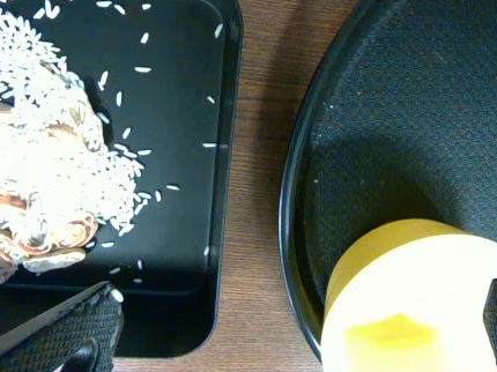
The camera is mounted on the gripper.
Sighting down the gripper, is the shallow black rectangular tray @ x=191, y=54 within 1.9 inches of that line? Return a boolean.
false
How far forward along the gripper's pointing direction does the shallow black rectangular tray @ x=191, y=54 sit relative to the gripper's fingertips? In inches, please. Leave out the unit.
4.8
